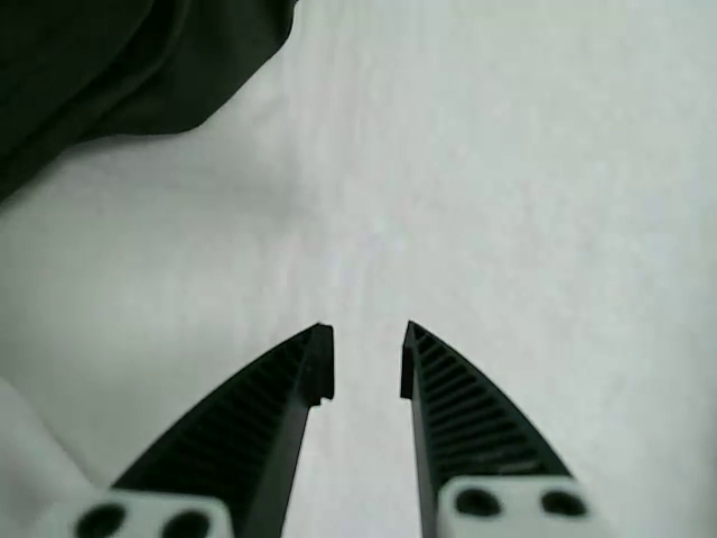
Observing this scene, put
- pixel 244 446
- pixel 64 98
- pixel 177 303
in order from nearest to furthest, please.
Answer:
1. pixel 244 446
2. pixel 64 98
3. pixel 177 303

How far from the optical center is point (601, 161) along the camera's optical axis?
16.1cm

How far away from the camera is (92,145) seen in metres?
0.165

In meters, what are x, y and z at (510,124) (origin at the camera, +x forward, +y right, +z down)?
(0.160, 0.048, -0.046)

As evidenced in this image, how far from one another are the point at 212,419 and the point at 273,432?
1.2 centimetres

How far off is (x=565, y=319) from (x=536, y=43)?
0.090 metres

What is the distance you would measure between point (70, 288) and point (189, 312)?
42 mm

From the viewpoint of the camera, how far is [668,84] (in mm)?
156

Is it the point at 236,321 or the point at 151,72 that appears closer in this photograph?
the point at 151,72

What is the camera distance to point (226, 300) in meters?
0.176

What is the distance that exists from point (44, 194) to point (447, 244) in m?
0.135

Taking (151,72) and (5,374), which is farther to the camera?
(5,374)

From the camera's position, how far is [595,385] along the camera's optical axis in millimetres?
178

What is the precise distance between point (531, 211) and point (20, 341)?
0.183 meters

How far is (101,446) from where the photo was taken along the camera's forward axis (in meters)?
0.190

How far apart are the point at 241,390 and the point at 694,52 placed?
0.163m

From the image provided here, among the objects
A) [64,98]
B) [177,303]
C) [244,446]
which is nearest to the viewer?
[244,446]

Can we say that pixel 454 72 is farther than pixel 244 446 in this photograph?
Yes

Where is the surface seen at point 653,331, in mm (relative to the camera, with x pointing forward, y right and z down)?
(173, 101, 21)

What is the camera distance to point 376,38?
15.5cm

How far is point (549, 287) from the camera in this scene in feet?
0.561

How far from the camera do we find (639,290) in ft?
0.559

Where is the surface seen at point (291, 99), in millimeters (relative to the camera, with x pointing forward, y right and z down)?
(160, -21, -54)
